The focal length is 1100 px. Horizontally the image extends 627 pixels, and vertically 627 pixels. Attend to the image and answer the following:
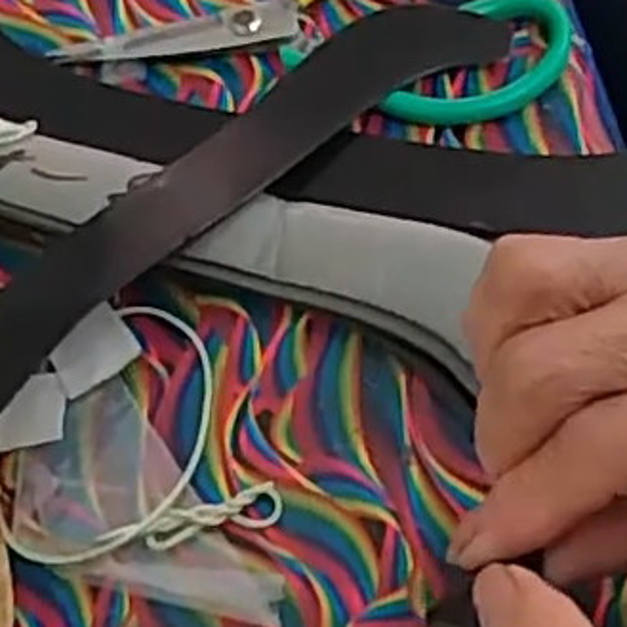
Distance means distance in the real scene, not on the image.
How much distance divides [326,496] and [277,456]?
20 mm

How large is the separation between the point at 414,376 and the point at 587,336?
12.7cm

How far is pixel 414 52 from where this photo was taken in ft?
1.351

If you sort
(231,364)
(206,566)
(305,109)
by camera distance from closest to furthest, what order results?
(206,566) → (231,364) → (305,109)

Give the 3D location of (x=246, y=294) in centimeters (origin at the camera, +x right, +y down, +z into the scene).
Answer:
(-2.2, -0.6, 36.3)

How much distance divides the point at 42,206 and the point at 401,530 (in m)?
0.154

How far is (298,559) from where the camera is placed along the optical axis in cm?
32.7

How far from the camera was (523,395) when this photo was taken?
0.744 ft

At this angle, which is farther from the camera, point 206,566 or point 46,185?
point 46,185

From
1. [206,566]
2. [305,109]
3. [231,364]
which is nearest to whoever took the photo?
[206,566]

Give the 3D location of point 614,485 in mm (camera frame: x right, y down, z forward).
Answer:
(62, 35, 225)

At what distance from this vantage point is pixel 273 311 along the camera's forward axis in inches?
14.32

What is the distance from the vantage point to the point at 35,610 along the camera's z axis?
0.321 m

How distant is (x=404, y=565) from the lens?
324mm

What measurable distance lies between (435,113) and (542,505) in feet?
0.659

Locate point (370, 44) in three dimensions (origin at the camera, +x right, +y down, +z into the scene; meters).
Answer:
(0.022, -0.102, 0.411)

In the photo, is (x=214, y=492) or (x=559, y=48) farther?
(x=559, y=48)

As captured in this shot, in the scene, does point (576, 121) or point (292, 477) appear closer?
point (292, 477)

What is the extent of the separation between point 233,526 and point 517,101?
0.183m

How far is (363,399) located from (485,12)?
163 millimetres

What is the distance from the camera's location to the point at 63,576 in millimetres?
324

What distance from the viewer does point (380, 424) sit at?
1.143 ft

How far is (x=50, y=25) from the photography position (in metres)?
0.426
